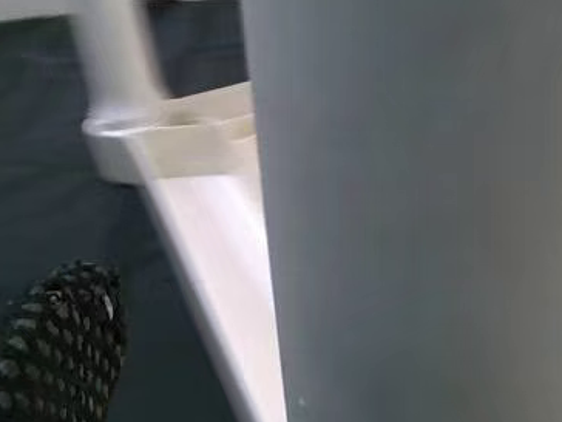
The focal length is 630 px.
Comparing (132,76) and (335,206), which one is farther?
(132,76)

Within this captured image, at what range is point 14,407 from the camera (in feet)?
0.204

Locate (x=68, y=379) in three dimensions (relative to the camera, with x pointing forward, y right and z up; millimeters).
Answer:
(73, -26, -20)

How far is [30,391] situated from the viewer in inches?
2.57

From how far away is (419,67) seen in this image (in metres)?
0.053

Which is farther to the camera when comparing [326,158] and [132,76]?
[132,76]

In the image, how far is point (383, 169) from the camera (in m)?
0.057

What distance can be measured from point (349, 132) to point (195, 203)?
0.935 feet

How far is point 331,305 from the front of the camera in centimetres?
6.2

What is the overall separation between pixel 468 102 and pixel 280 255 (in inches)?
0.94

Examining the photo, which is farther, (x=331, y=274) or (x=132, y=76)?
(x=132, y=76)

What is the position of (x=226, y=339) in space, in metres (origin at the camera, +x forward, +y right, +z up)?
(0.231, -0.021, -0.048)

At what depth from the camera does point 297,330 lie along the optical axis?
0.067 metres

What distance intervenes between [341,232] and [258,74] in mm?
18

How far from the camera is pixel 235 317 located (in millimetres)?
246

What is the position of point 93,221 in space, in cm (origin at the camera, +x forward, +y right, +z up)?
(35.2, -10.7, -0.6)

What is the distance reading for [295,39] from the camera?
0.057m

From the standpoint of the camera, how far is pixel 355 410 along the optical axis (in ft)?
0.214

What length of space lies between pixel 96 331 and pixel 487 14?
0.203ft

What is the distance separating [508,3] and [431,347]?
0.099 ft

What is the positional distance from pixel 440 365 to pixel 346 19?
0.032m
